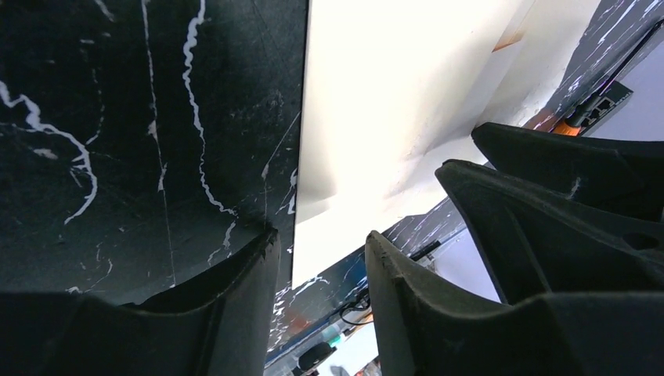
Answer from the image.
the surface at (x=237, y=77) distance to camera - 7.6 cm
sensor-to-surface at (x=88, y=166) distance - 7.0 cm
the surface at (x=135, y=171) camera depth - 7.9 cm
camera depth of the surface at (x=189, y=34) - 6.2 cm
nearer item, the surface at (x=539, y=90) vs the surface at (x=404, y=349) - the surface at (x=404, y=349)
the surface at (x=232, y=52) depth from viewpoint - 7.1 cm
